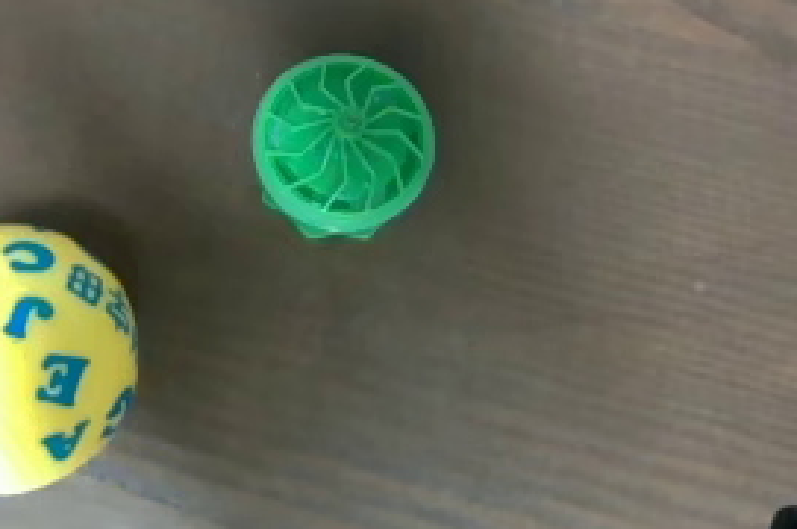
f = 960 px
Hooking the yellow ball and towing it leftward across the picture would take it which way, away from the centre or toward the centre?
(a) away from the centre (b) toward the centre
a
If you packed items into a bag while scanning the picture left to right, would the green toy go in after the yellow ball?
(a) yes (b) no
a
